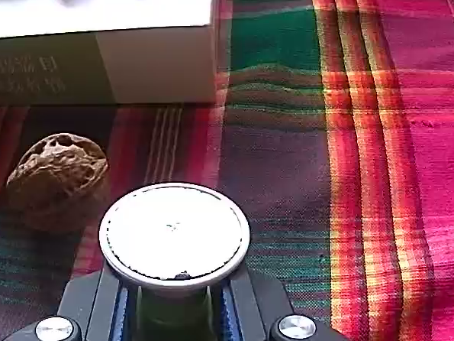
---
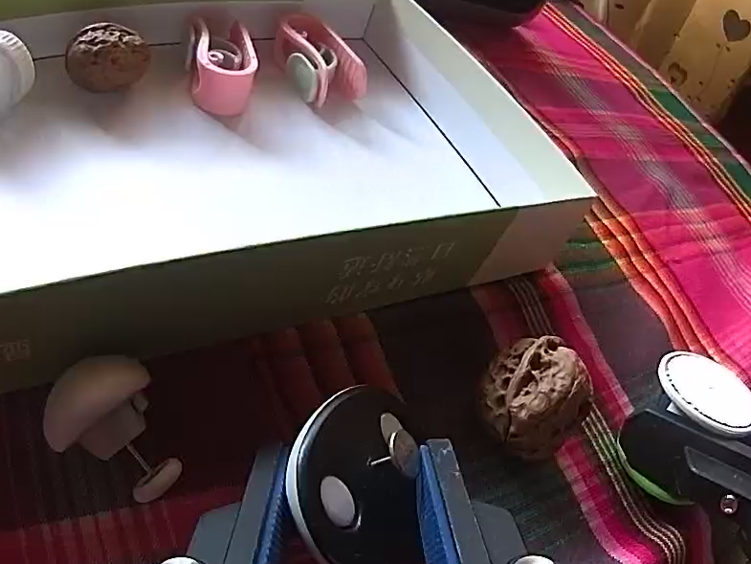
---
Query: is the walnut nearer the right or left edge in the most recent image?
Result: Right
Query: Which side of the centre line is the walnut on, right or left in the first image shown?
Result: Left
